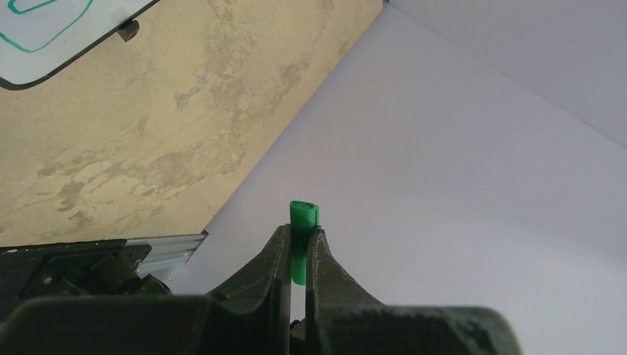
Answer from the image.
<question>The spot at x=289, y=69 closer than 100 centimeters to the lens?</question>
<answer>Yes.</answer>
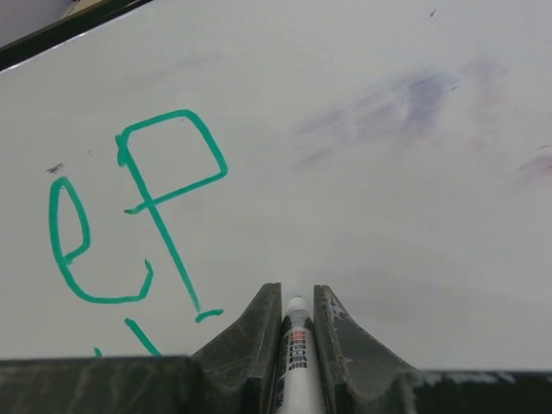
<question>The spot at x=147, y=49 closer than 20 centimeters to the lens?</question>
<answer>Yes.</answer>
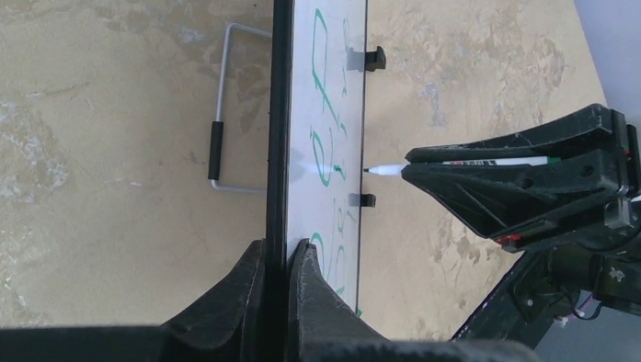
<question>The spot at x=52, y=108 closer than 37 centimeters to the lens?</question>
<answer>Yes.</answer>
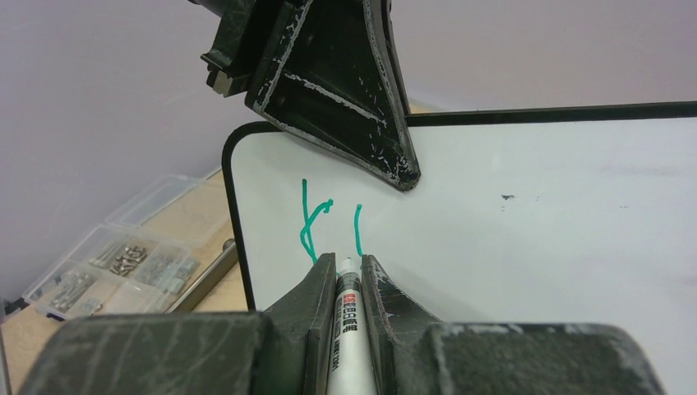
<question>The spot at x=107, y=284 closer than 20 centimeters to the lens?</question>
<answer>No.</answer>
